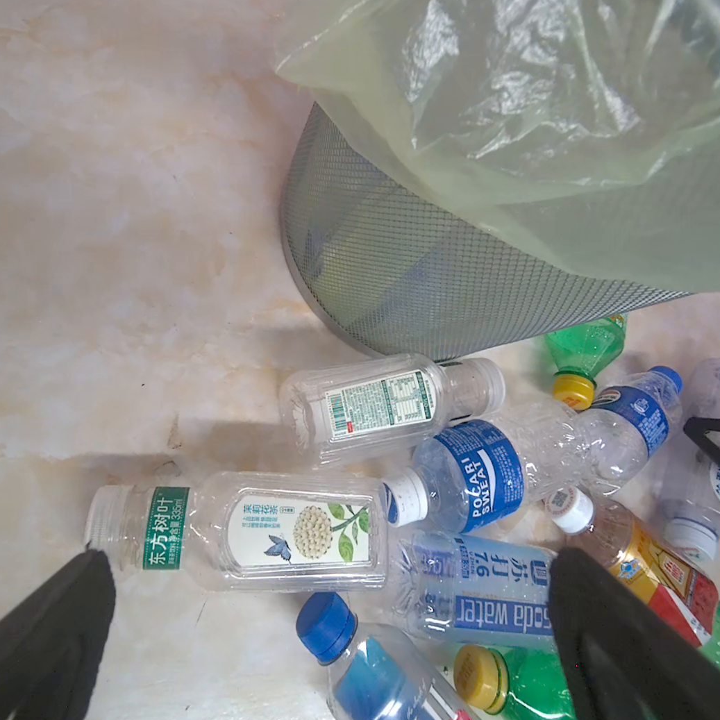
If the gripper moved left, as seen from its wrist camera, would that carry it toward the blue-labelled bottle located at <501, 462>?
No.

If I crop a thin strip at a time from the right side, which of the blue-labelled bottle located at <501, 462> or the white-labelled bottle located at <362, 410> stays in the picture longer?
The white-labelled bottle.

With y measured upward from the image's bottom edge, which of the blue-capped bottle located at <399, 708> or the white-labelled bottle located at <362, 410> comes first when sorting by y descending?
The white-labelled bottle.

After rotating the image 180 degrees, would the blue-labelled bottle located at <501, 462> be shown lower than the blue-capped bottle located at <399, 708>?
Yes.

